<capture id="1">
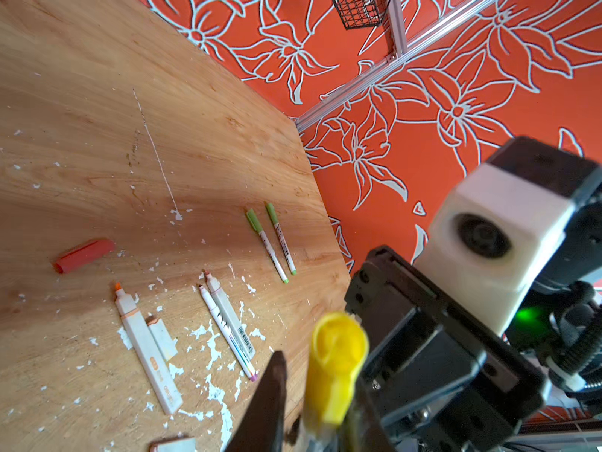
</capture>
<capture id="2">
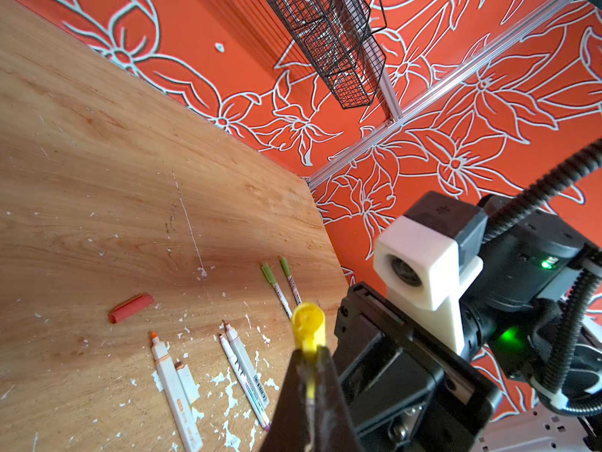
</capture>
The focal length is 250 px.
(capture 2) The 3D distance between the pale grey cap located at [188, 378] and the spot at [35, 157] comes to 277 mm.
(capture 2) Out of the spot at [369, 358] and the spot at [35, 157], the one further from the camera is the spot at [35, 157].
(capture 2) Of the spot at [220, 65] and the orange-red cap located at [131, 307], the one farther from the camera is the spot at [220, 65].
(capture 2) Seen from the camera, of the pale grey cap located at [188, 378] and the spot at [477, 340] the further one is the pale grey cap located at [188, 378].
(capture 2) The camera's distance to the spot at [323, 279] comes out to 697 mm.
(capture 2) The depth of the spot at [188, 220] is 406 mm.
